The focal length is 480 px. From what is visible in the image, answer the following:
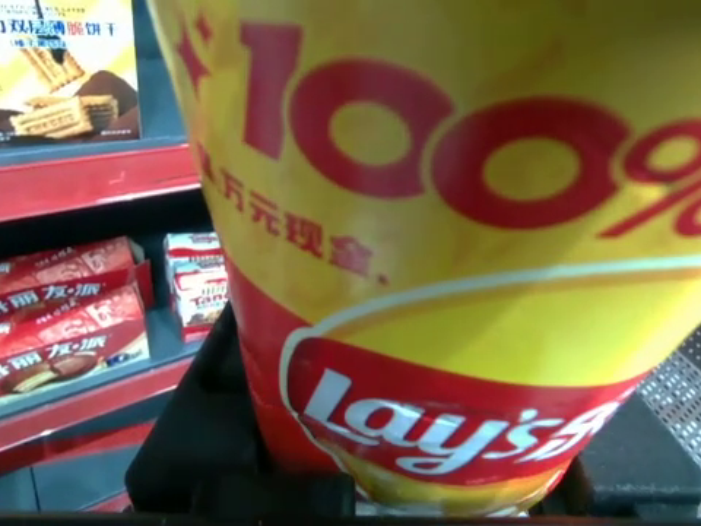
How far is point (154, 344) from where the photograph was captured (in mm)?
695

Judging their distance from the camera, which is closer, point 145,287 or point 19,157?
point 19,157

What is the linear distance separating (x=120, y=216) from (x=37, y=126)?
348mm

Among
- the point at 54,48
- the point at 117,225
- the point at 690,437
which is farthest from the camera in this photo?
the point at 117,225

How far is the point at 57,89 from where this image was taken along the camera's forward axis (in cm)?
32.0

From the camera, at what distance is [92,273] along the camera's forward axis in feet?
2.035

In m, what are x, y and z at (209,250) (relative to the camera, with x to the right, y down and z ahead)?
(-0.194, -0.017, 0.666)

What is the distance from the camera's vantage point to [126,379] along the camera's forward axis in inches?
26.17

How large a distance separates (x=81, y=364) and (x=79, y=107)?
0.402 meters

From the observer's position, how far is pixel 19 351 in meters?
0.549

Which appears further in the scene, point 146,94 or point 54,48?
point 146,94

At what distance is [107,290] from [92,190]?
1.009 ft

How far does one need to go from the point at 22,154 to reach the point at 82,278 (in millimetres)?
315

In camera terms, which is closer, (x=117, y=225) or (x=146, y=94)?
(x=146, y=94)

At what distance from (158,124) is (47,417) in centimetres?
45.8

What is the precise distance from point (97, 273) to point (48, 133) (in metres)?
0.321

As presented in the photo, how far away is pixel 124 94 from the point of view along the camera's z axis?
1.117 feet

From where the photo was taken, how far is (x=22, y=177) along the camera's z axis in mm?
338

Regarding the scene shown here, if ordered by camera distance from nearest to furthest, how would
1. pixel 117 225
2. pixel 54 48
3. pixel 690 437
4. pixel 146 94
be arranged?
pixel 54 48 → pixel 146 94 → pixel 690 437 → pixel 117 225

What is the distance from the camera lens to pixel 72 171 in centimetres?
35.2

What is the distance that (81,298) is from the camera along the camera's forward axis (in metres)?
0.607

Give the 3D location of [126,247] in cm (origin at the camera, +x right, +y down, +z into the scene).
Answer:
(-30.3, -2.1, 65.1)

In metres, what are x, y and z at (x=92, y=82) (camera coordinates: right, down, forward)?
(-0.175, -0.123, 0.325)
